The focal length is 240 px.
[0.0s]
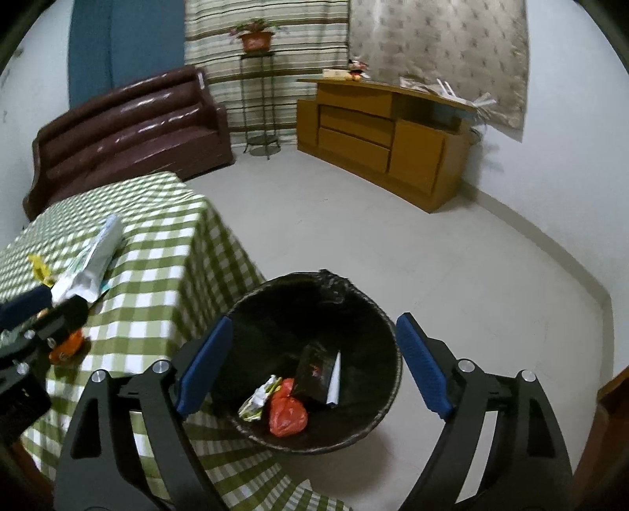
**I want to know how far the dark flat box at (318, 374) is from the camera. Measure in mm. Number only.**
288

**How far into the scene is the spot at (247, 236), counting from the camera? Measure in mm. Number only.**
1156

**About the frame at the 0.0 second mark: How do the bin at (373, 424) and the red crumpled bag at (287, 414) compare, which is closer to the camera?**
bin

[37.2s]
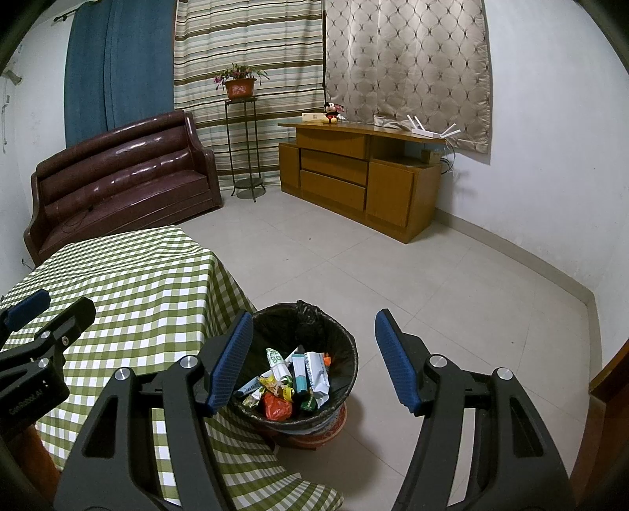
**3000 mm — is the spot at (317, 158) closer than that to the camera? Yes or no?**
yes

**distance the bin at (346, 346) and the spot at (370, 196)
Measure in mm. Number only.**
1303

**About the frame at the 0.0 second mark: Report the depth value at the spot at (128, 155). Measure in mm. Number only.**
1364

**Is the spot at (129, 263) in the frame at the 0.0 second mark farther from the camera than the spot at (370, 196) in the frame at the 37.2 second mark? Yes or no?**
no

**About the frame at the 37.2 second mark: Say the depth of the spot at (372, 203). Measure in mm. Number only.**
1542

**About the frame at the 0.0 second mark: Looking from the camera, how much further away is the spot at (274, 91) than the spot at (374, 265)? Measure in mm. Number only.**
791

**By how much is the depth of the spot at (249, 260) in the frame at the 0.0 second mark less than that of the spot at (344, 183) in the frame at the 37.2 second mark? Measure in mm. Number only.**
1276

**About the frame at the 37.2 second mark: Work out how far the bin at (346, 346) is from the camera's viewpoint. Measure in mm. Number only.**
377

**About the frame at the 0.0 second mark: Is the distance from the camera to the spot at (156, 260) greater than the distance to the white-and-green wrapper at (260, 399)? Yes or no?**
no

